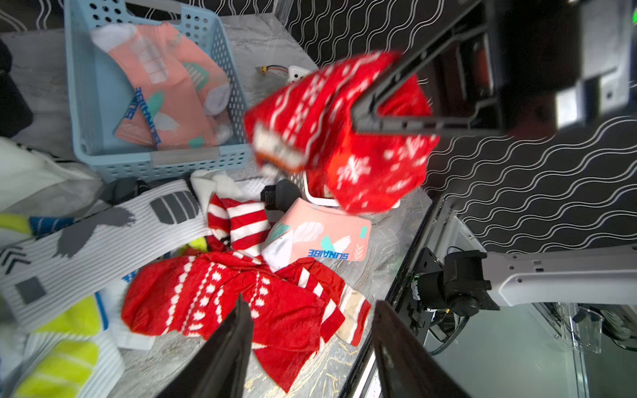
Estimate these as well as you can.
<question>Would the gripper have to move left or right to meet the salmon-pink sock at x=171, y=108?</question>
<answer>left</answer>
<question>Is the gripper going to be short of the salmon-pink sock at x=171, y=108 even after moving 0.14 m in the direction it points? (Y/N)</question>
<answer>Y.</answer>
